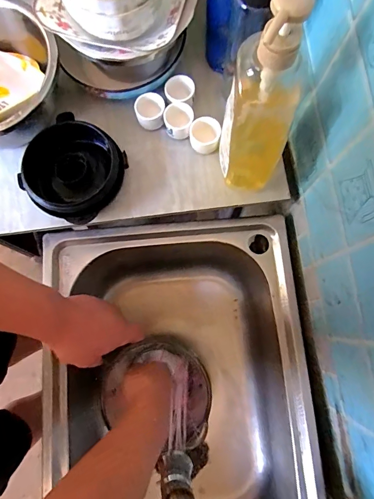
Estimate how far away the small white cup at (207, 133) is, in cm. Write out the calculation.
Opposite edges: (205, 116), (205, 155)
True size ≈ 5.6 cm
Size in pixels = 155 - 116 = 39 px
Focal length ≈ 360 px
Depth = focal length × true size / size in pixels = 360 × 5.6 / 39 = 51.7 cm
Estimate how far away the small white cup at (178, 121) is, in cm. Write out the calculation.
Opposite edges: (178, 102), (178, 140)
True size ≈ 5.6 cm
Size in pixels = 140 - 102 = 38 px
Depth = focal length × true size / size in pixels = 360 × 5.6 / 38 = 53.1 cm
